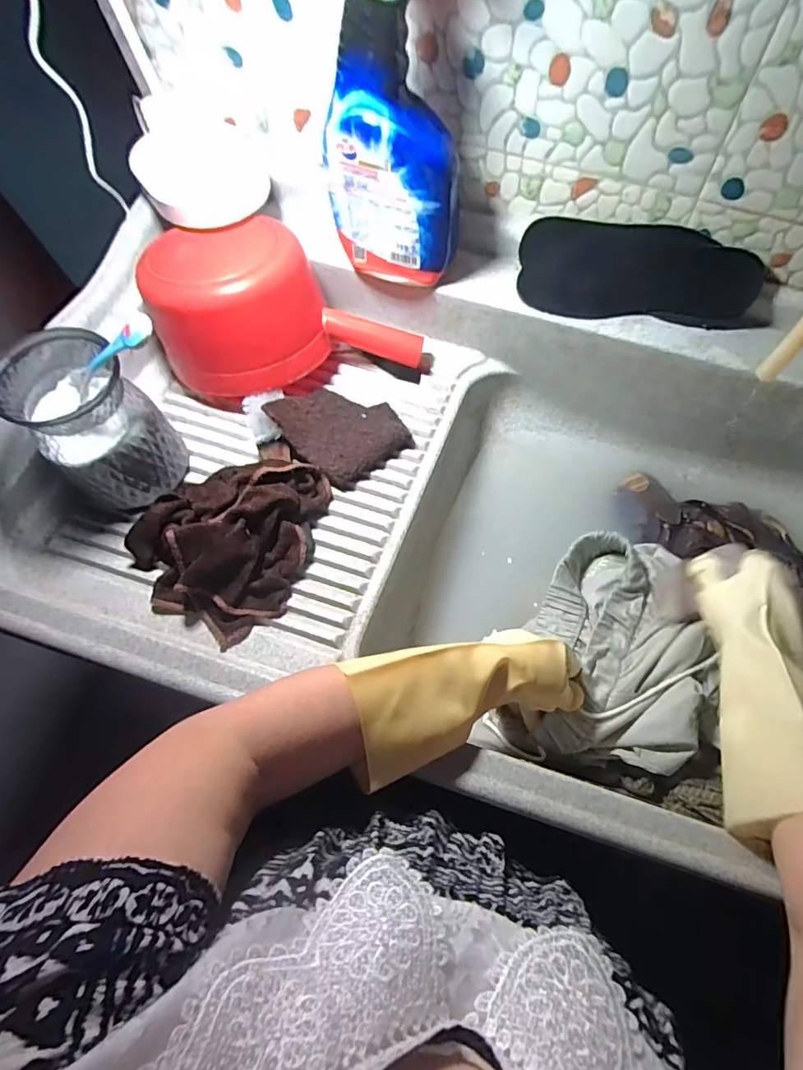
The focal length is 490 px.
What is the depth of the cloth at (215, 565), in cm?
45.4
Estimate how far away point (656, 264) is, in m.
0.503
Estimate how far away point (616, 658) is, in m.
0.495
